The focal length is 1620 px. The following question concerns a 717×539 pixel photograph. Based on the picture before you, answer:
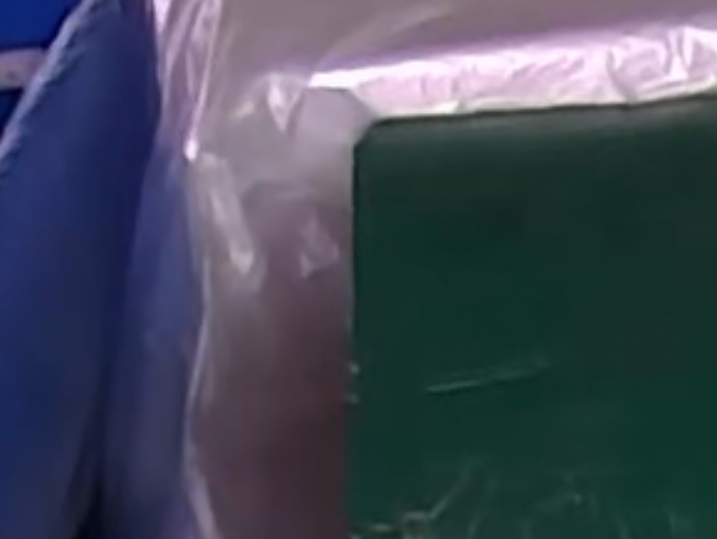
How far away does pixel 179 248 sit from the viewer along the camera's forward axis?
0.937 metres

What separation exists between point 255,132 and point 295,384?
146 mm

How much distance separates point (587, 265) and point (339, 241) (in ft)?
0.518

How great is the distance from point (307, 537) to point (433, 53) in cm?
29.0

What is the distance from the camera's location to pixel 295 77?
93.7 centimetres

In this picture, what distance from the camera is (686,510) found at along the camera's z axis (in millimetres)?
646

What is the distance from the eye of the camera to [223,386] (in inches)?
35.97

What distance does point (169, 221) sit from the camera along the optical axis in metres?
0.939

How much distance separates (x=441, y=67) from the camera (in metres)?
0.938

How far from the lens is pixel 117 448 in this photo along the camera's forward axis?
1.056 m

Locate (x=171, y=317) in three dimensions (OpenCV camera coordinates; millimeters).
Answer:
(-105, 27, 938)

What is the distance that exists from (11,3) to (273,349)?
18.70 inches

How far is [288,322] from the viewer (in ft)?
3.094

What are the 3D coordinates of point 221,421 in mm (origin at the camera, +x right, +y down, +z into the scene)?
(-74, 82, 903)

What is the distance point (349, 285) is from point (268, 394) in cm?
8.0

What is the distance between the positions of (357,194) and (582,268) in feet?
0.471

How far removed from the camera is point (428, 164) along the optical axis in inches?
36.11

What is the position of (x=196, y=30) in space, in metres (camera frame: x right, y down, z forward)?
(-0.099, -0.147, 1.003)
